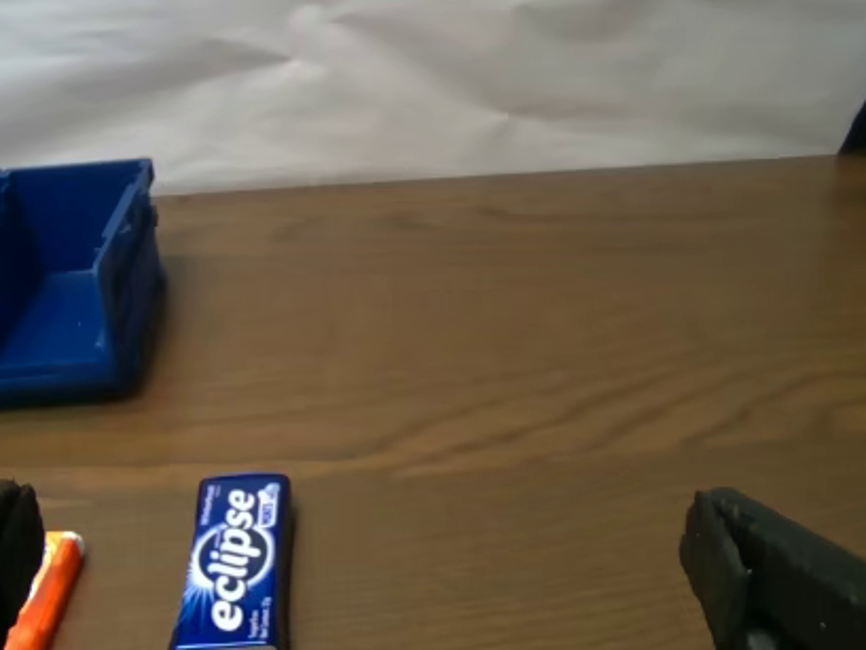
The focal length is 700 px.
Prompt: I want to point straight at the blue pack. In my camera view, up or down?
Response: Down

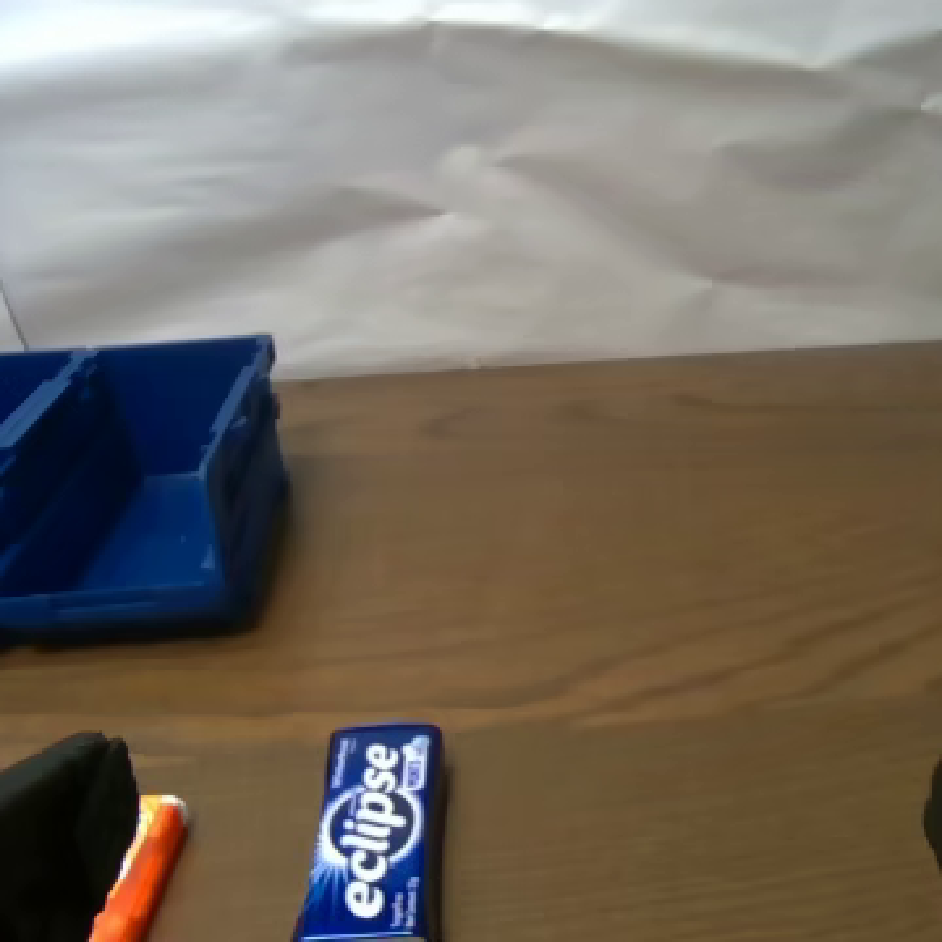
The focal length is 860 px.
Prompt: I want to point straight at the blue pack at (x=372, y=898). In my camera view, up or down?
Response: Down

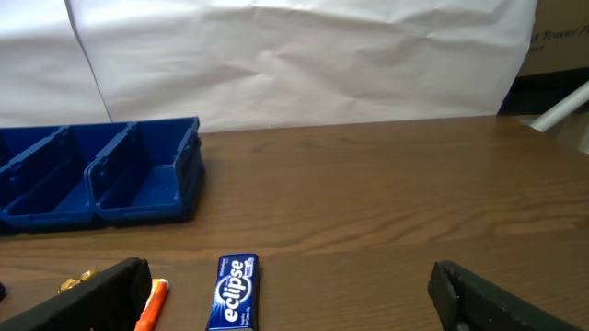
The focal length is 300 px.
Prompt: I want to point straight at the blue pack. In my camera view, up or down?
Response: Down

